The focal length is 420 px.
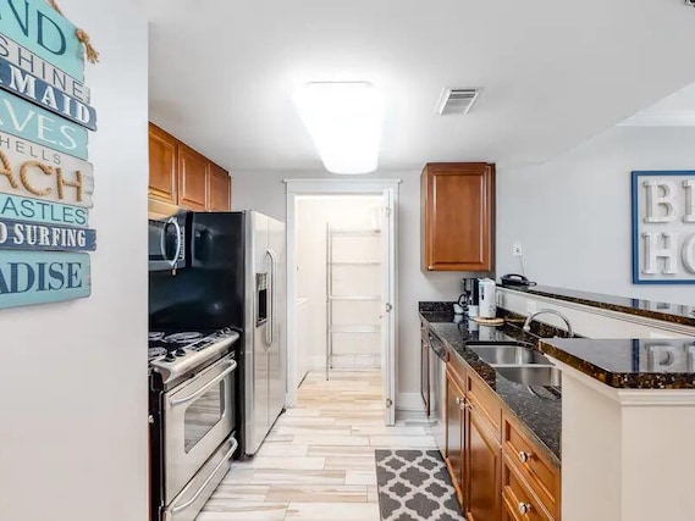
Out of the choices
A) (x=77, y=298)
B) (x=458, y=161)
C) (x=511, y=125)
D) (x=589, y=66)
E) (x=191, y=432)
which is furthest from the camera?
(x=458, y=161)

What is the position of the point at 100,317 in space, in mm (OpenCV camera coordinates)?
(-680, 159, 1198)

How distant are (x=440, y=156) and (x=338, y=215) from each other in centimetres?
210

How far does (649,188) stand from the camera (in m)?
3.51

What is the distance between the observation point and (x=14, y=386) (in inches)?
36.0

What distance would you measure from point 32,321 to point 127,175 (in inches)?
21.3

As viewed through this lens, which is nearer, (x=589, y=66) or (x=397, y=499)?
(x=589, y=66)

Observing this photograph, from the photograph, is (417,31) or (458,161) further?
(458,161)

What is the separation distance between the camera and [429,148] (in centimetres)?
304

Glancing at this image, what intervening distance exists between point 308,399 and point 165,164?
2548 mm

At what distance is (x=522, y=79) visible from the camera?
74.1 inches

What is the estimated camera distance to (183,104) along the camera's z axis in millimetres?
2210

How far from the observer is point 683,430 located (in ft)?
2.10

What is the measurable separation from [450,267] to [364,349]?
2.13m

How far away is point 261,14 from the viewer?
4.55 ft

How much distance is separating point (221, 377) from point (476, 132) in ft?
7.09

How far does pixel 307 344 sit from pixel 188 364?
307 cm

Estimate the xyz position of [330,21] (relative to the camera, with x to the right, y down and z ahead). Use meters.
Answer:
(-0.06, -0.80, 1.42)

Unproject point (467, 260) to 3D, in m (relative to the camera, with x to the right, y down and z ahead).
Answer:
(0.99, 0.00, 3.48)

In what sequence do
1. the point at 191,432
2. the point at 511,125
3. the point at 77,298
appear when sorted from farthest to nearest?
1. the point at 511,125
2. the point at 191,432
3. the point at 77,298

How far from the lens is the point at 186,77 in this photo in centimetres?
188

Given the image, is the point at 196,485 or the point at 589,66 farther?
the point at 196,485

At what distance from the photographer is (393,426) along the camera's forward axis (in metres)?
3.46
